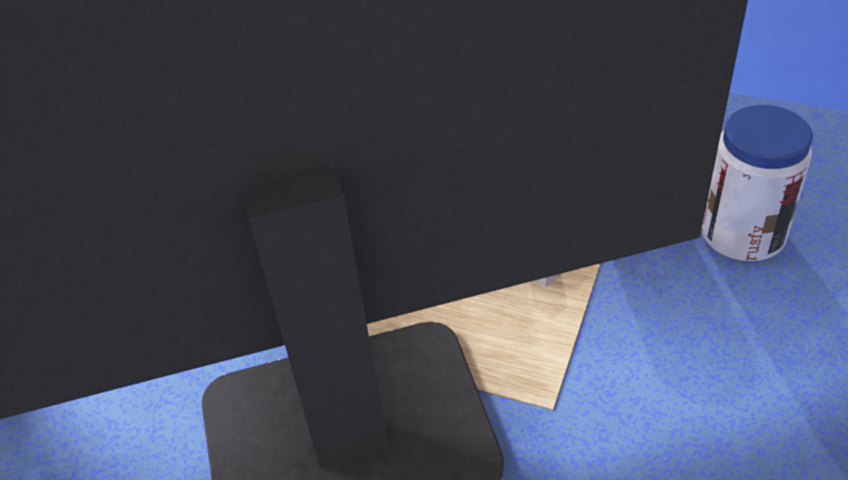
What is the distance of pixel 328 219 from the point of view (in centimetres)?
54.4

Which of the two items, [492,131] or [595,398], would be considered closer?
[492,131]

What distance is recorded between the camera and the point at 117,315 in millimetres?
588

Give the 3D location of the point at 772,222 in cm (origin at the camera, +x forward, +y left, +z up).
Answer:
(81.1, -30.1, 1.5)

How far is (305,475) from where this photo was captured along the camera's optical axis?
71.8 cm

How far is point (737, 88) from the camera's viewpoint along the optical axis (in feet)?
7.604

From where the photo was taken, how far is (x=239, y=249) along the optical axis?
0.578 meters

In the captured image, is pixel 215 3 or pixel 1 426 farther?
pixel 1 426

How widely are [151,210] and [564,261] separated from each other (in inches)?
11.44

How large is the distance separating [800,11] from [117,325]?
2.376 metres

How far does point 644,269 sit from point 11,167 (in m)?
0.556

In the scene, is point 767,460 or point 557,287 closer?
point 767,460

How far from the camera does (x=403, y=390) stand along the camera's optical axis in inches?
30.15

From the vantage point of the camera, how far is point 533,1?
51.1cm

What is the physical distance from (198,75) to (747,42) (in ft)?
7.300

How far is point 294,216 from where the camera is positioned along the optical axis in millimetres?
536

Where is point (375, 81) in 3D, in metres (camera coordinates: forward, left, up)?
(0.519, 0.027, 0.088)
